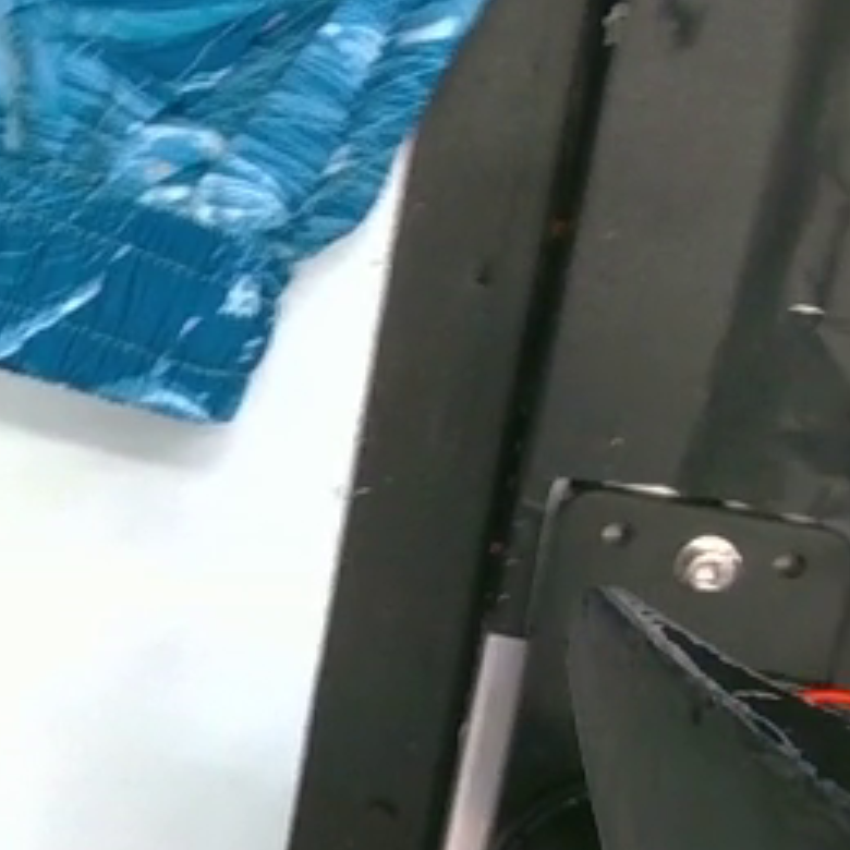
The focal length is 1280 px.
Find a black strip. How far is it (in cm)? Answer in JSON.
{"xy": [498, 148], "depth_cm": 31.0}
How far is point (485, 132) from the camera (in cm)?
31.0
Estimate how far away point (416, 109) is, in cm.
28.4
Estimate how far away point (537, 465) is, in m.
0.31
